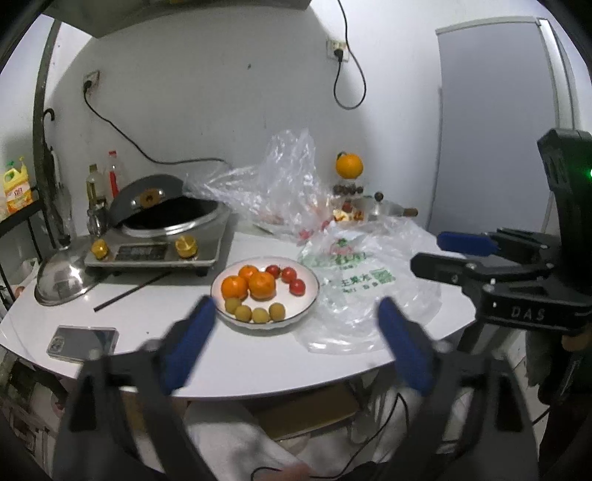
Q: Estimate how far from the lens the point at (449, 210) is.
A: Estimated at 69.5 cm.
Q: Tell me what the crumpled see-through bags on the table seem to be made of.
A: Thin clear plastic
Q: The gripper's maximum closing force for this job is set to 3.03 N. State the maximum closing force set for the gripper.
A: 3.03 N
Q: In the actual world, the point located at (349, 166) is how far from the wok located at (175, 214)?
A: Around 55.4 cm, point to point.
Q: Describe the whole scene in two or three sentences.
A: A white table with a curved front edge stands against a pale wall, holding a portable cooker with a dark pan, a dish of round fruit and crumpled clear plastic bags. A phone-like object lies near the left side of the table, and bottles stand towards the back. Black gripper parts with blue pads show in the foreground and at the right.
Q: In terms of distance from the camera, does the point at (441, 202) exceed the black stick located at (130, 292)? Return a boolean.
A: true
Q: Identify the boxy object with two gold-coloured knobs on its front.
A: It is a portable cooker with a dark pan on top.
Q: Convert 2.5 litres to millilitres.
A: 2.5 litres is 2500 millilitres.
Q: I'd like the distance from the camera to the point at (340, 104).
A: Close to 72.4 cm.
